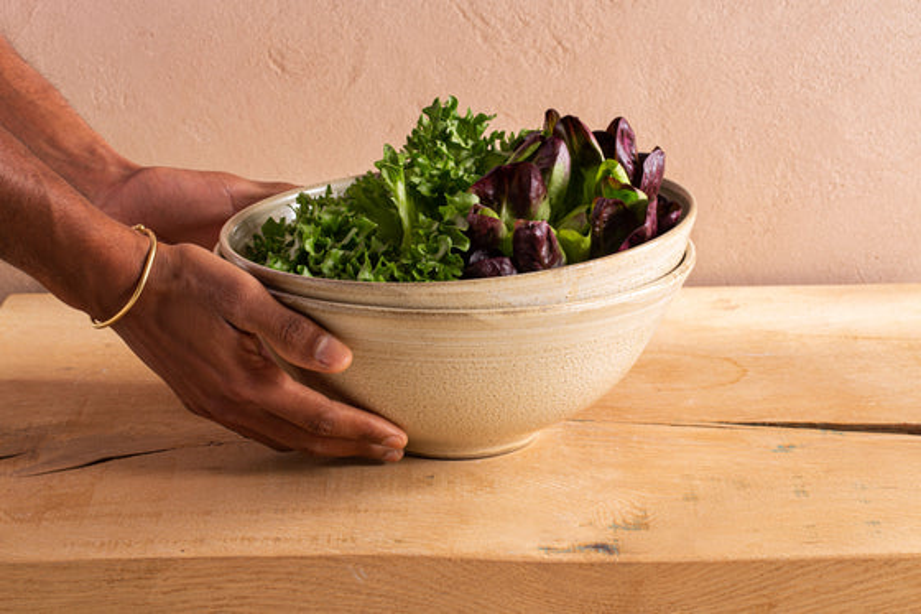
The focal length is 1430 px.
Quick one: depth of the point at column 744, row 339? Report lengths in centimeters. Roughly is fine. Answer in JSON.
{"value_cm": 113}
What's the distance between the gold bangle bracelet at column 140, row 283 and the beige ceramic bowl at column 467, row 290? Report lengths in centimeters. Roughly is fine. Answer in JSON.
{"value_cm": 20}
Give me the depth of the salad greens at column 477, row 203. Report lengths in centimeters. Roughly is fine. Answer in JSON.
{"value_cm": 85}
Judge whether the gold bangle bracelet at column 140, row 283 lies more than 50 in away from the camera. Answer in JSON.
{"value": false}
